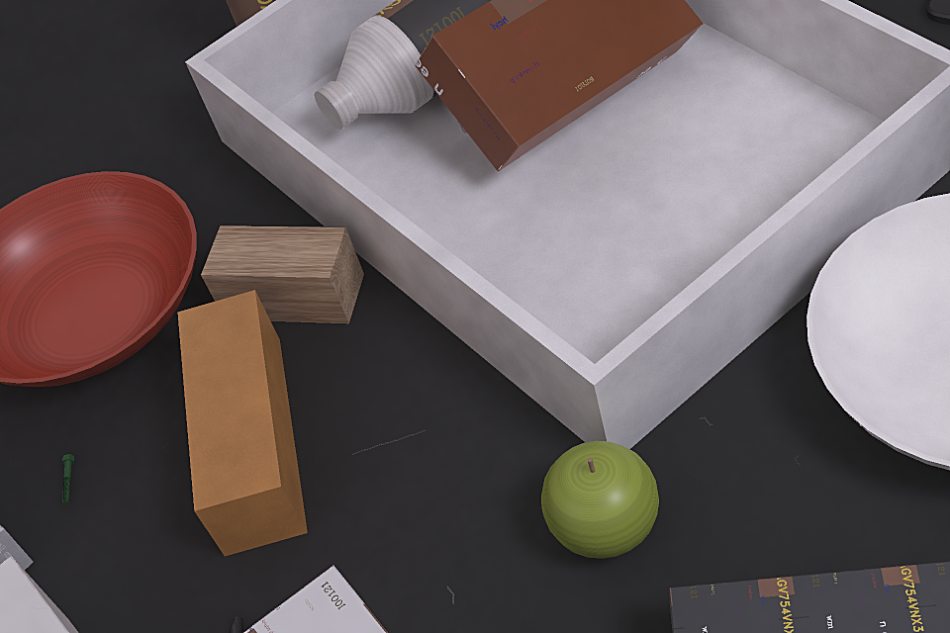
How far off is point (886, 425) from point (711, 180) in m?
0.217

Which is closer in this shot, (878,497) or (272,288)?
(878,497)

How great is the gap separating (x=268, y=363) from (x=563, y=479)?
7.93 inches

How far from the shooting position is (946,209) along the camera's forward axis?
80.8 centimetres

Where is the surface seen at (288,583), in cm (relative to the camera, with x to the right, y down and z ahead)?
(-10.1, 14.5, 78.3)

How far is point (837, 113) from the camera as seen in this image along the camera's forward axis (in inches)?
36.05

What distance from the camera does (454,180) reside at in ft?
3.103

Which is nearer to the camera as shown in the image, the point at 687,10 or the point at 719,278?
the point at 719,278

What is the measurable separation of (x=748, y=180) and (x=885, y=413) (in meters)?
0.196

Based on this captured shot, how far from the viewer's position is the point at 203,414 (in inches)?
31.66

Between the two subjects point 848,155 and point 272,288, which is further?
point 272,288

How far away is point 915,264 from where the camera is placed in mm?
813

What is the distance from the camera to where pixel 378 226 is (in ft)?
2.799

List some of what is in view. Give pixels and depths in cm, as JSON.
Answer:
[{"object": "bolt", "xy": [67, 474], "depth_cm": 85.4}, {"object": "box", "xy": [545, 63], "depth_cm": 89.5}]

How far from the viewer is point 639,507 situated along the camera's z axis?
72.1cm

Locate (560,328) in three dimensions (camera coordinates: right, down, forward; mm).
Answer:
(51, 7, 851)

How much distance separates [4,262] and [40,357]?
0.262ft

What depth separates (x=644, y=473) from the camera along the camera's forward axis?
73.0 cm
